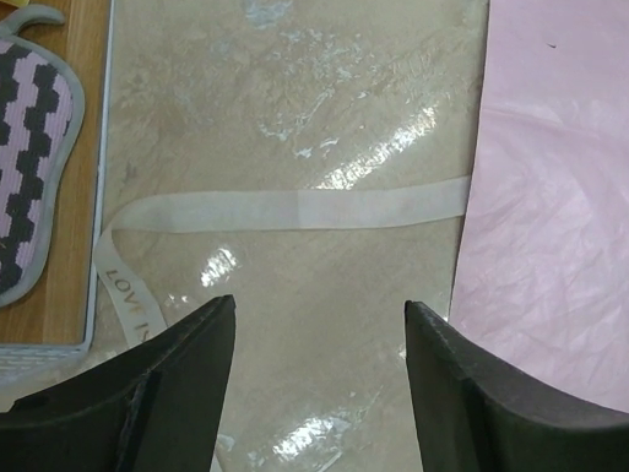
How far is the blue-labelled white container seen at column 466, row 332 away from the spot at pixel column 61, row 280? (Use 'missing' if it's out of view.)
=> missing
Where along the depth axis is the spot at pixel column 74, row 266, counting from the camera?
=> 284 mm.
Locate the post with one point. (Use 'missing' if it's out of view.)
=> missing
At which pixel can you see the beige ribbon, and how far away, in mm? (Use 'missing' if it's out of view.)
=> column 302, row 209, 305 mm
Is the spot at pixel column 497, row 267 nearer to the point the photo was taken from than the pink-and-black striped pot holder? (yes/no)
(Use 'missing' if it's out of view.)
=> No.
